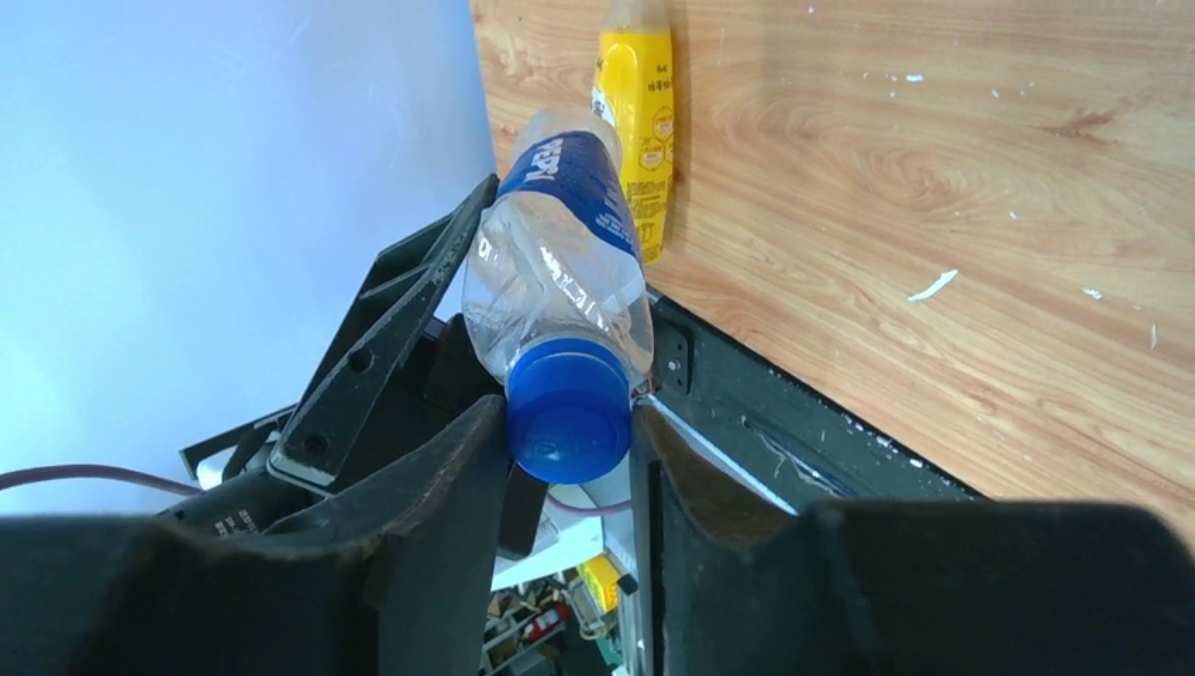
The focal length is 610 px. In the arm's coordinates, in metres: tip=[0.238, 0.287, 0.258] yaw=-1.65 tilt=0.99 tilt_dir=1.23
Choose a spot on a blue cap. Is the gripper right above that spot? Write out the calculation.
Blue cap: pixel (565, 383)
Spot straight below the gripper: (1056, 177)
Gap right in the image ≈ 0.003 m
Gap up in the image ≈ 0.011 m, after correcting for the viewing angle (in raw pixels, the point is below the landing spot)
Image right, in the arm's axes = (cos(yaw), sin(yaw)) = (cos(-1.65), sin(-1.65)) = (-0.079, -0.997)
Image up, in the arm's axes = (-sin(yaw), cos(yaw)) = (0.997, -0.079)
Move = gap right × image right + gap up × image up = 0.003 × (-0.079, -0.997) + 0.011 × (0.997, -0.079) = (0.011, -0.004) m
Target = tip + move = (0.238, 0.287) + (0.011, -0.004) = (0.249, 0.283) m
Length of the move = √(0.011² + (-0.004)²) = 0.012 m
Lined up (within 0.02 m)? 0.012 < 0.02, so yes
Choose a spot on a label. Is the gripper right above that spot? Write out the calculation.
Label: pixel (561, 169)
Spot straight below the gripper: (1056, 177)
Gap right in the image ≈ -0.088 m
Gap up in the image ≈ 0.020 m
Image right, in the arm's axes = (cos(yaw), sin(yaw)) = (cos(-1.65), sin(-1.65)) = (-0.079, -0.997)
Image up, in the arm's axes = (-sin(yaw), cos(yaw)) = (0.997, -0.079)
Move = gap right × image right + gap up × image up = -0.088 × (-0.079, -0.997) + 0.020 × (0.997, -0.079) = (0.027, 0.086) m
Target = tip + move = (0.238, 0.287) + (0.027, 0.086) = (0.265, 0.373) m
Length of the move = √(0.027² + 0.086²) = 0.090 m
Lined up (within 0.02 m)? 0.090 ≥ 0.02, so no
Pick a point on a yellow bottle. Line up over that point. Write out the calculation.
Yellow bottle: pixel (633, 78)
Spot straight below the gripper: (1056, 177)
Gap right in the image ≈ -0.245 m
Gap up in the image ≈ -0.004 m
Image right, in the arm's axes = (cos(yaw), sin(yaw)) = (cos(-1.65), sin(-1.65)) = (-0.079, -0.997)
Image up, in the arm's axes = (-sin(yaw), cos(yaw)) = (0.997, -0.079)
Move = gap right × image right + gap up × image up = -0.245 × (-0.079, -0.997) + (-0.004) × (0.997, -0.079) = (0.015, 0.245) m
Target = tip + move = (0.238, 0.287) + (0.015, 0.245) = (0.253, 0.532) m
Length of the move = √(0.015² + 0.245²) = 0.245 m
Lined up before moving (within 0.02 m)? 0.245 ≥ 0.02, so no
